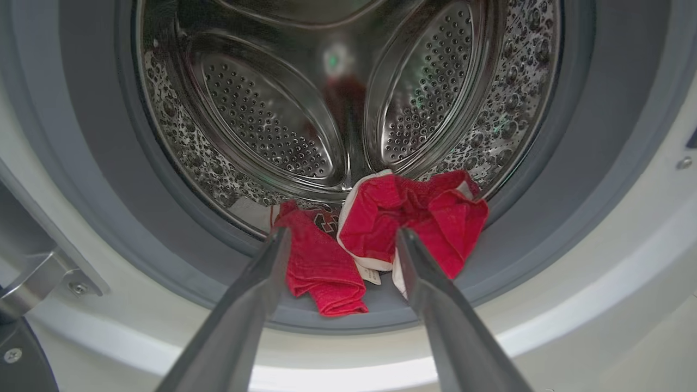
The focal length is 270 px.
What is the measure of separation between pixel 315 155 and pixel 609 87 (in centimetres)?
43.3

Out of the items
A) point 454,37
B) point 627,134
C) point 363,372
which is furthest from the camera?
point 454,37

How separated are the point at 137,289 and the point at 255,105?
352 millimetres

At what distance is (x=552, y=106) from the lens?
0.600ft

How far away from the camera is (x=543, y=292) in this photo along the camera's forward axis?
0.224 meters

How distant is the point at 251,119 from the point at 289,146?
0.081m

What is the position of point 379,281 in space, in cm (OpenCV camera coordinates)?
(2.9, 8.3, 23.9)

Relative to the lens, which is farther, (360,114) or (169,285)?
(360,114)

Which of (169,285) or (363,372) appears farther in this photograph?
(363,372)

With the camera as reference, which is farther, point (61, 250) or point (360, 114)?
point (360, 114)

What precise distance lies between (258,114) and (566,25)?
1.392 ft

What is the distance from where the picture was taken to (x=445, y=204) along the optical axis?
24.6 cm

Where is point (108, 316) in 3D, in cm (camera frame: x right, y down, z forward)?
(-17.4, 9.2, 18.5)

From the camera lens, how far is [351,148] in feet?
1.685

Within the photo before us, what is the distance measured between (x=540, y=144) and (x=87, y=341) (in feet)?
1.171

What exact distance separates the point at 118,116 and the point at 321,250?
0.589 feet

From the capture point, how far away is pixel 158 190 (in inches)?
6.87

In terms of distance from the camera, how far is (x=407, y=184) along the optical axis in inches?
10.57

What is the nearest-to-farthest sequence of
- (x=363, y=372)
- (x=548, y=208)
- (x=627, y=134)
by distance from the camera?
(x=627, y=134), (x=548, y=208), (x=363, y=372)

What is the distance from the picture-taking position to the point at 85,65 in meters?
0.111

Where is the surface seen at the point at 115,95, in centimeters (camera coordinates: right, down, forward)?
(-12.4, -5.0, 13.7)

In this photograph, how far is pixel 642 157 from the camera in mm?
142

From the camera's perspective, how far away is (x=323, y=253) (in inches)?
9.85
